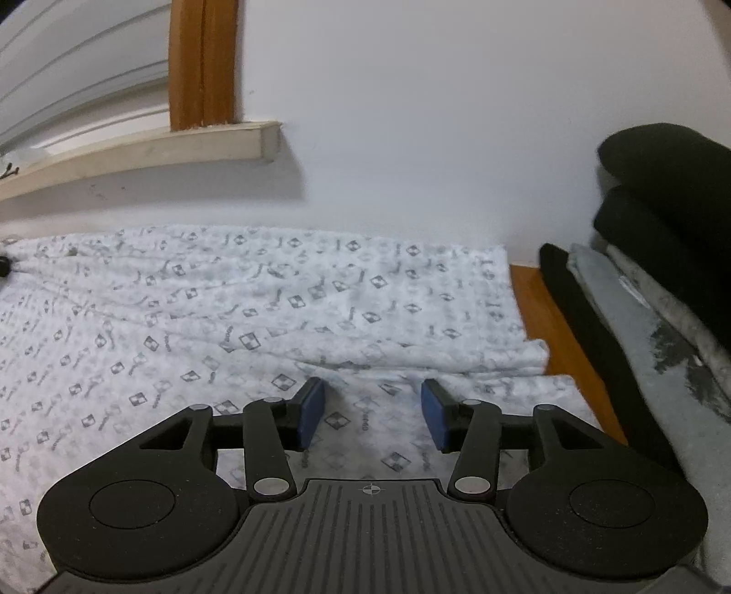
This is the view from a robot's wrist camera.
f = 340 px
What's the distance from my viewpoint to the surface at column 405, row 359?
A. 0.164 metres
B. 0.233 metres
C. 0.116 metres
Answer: A
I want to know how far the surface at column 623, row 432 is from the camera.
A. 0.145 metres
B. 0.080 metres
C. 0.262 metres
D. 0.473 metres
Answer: A
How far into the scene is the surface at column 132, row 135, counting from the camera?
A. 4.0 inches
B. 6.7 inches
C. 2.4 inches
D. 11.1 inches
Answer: D
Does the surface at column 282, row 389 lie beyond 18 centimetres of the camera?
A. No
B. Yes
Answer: A
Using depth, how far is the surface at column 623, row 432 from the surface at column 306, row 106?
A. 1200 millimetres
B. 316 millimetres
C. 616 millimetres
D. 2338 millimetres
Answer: B
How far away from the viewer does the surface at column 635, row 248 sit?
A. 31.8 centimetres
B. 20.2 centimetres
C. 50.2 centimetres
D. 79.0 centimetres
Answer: B
